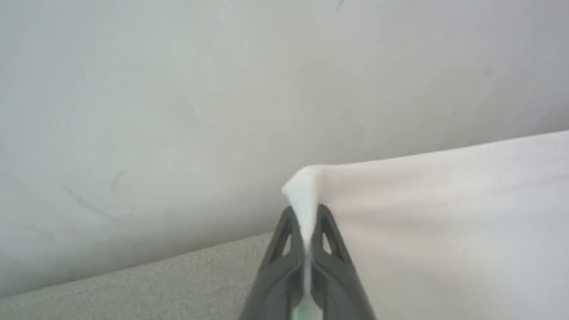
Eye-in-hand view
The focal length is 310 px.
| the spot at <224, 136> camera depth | 28.2 cm. |
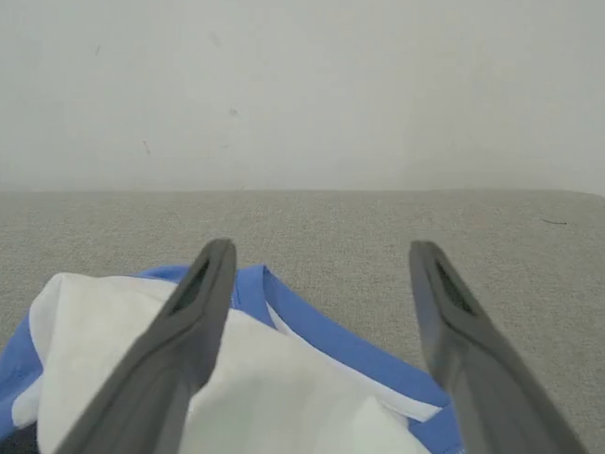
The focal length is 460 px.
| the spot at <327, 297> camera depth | 31.7 cm. |
